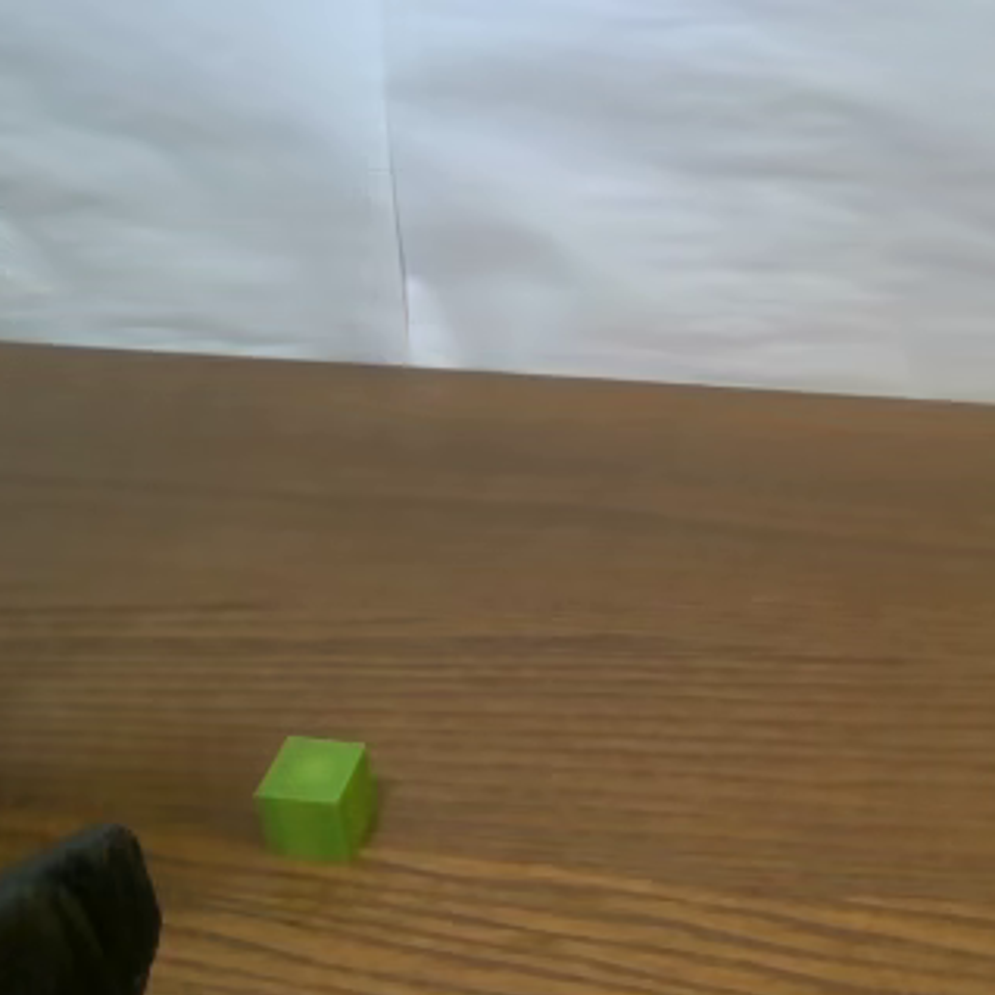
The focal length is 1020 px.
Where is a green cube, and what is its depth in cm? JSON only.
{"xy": [316, 793], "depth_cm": 30.8}
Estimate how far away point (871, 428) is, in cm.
59.2
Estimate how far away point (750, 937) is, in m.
0.296
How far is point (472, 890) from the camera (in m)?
0.308
